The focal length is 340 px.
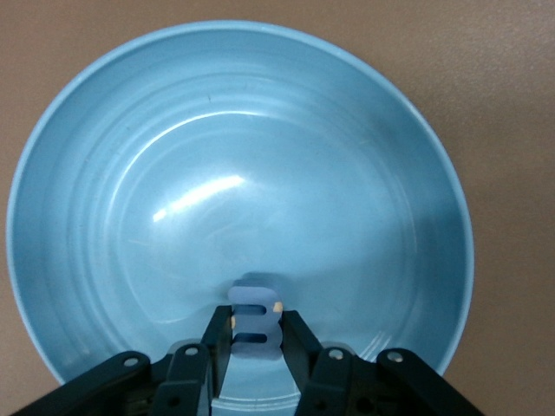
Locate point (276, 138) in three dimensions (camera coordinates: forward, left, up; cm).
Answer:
(15.0, 0.2, 3.3)

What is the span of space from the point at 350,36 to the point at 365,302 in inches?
4.72

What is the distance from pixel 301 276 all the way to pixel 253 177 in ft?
0.17

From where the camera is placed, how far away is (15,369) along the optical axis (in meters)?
0.20

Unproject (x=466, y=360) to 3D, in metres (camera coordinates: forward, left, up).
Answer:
(0.165, -0.092, -0.074)

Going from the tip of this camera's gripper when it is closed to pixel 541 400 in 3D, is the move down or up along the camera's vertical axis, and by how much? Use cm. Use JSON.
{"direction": "down", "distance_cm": 3.1}

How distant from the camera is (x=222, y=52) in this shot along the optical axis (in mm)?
134

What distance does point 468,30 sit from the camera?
14.0 centimetres

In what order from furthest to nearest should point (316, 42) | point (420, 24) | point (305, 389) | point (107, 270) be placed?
point (107, 270)
point (420, 24)
point (316, 42)
point (305, 389)

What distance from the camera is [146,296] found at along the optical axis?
17.1 centimetres

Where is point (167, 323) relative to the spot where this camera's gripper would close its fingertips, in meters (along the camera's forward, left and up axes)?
(0.008, 0.047, 0.005)

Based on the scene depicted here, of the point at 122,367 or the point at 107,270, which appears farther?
the point at 107,270

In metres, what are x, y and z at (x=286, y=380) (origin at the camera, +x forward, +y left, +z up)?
(0.169, -0.003, -0.085)

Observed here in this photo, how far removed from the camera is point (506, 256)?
15.5cm

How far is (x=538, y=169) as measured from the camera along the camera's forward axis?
0.15m

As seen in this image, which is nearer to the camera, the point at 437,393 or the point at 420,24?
the point at 437,393

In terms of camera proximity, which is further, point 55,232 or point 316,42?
point 55,232

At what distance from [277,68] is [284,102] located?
14mm

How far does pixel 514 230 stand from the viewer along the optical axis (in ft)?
0.50

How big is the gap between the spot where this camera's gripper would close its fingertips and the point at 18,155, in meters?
0.15

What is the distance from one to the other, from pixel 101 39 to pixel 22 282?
0.12 metres

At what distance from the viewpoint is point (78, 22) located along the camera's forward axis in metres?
0.16

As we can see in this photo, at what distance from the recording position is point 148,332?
0.567 ft

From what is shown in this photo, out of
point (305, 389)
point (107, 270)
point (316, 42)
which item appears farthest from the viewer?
point (107, 270)

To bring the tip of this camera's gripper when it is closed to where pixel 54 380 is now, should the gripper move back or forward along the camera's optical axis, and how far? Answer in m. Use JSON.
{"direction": "forward", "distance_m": 0.029}

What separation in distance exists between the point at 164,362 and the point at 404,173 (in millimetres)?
117

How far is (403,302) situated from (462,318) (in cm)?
2.5
